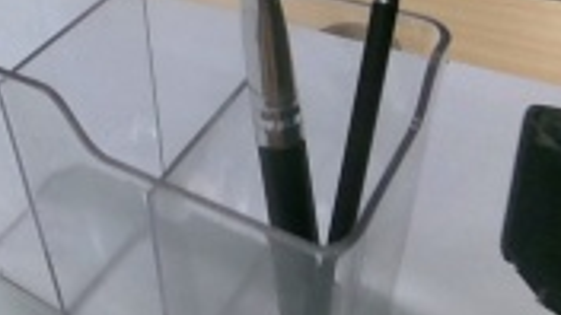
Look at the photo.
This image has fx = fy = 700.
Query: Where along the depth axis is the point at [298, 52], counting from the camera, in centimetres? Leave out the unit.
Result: 18.1
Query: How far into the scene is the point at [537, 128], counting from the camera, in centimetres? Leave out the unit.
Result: 9.4
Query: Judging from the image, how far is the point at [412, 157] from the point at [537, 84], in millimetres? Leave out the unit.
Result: 167
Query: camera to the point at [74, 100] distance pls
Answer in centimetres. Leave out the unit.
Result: 18.4
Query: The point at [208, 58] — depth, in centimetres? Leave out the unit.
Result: 20.3
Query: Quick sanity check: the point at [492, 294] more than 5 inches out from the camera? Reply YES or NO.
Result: YES
